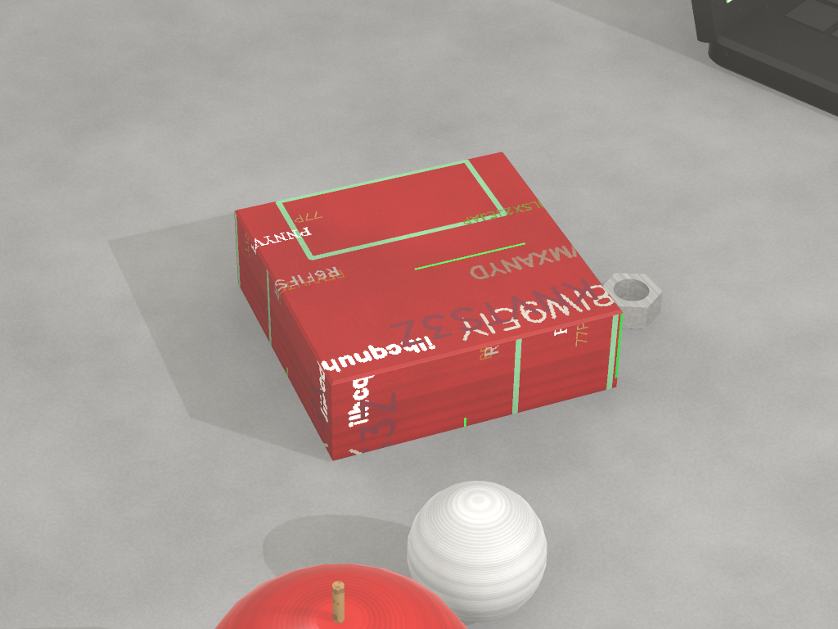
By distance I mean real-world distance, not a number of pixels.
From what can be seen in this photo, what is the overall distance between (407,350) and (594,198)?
0.424 ft

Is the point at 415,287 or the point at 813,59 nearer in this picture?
the point at 415,287

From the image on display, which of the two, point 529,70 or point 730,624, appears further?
point 529,70

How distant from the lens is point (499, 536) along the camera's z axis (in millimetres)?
510

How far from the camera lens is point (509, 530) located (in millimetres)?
512

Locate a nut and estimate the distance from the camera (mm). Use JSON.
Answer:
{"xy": [635, 298], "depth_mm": 632}

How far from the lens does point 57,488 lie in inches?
22.32

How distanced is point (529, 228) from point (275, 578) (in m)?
0.179

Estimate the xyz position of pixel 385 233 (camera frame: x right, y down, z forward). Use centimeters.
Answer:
(-1.0, -2.3, 61.0)

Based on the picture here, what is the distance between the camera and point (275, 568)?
0.545 metres

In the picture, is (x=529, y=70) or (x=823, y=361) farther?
(x=529, y=70)

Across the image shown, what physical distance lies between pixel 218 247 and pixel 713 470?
0.569 feet

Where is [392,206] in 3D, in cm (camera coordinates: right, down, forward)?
(-0.8, -3.2, 62.0)

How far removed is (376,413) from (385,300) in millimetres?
34

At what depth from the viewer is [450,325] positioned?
0.577 metres

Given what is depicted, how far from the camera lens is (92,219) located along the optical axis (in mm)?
662

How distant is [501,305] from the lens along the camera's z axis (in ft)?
1.917

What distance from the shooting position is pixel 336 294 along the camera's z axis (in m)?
0.588
